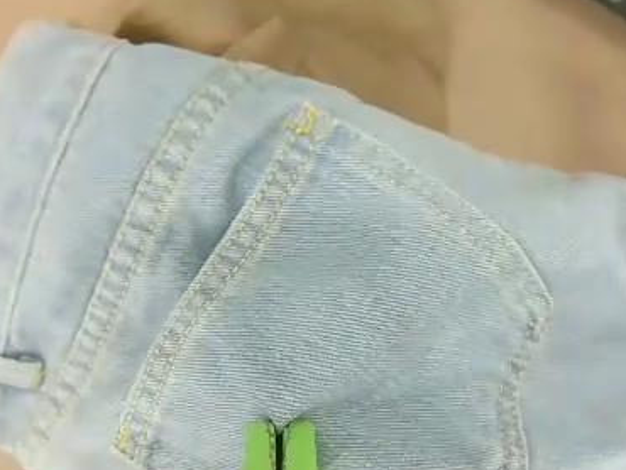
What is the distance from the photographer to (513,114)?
0.258 meters

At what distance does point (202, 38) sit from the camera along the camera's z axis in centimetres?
24.5

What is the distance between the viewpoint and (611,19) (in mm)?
259

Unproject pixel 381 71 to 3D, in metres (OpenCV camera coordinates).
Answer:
(0.029, -0.068, 0.251)

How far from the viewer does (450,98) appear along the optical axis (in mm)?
255

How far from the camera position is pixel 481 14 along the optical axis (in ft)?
0.835

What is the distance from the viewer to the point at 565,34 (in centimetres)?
25.8

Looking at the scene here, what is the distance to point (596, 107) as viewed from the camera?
0.260m

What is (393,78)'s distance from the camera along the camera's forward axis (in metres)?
0.251

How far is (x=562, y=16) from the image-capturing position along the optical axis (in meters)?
0.258
